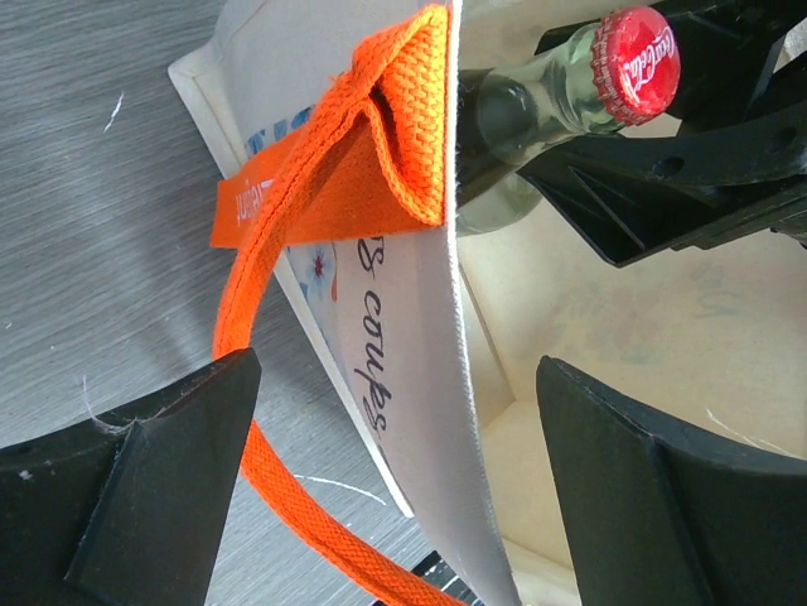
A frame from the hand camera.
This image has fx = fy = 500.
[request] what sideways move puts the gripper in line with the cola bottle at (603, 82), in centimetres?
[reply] That's 5.2 centimetres to the right.
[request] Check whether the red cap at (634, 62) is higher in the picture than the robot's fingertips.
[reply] Yes.
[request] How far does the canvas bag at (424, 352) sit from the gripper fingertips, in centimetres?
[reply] The canvas bag at (424, 352) is 3.2 centimetres away.
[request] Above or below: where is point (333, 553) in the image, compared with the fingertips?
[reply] Point (333, 553) appears below the fingertips in the image.
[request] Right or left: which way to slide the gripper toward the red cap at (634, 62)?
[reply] Should be right.
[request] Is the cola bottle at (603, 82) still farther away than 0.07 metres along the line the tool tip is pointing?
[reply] no
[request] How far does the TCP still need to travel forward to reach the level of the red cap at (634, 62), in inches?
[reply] Roughly 1.6 inches.
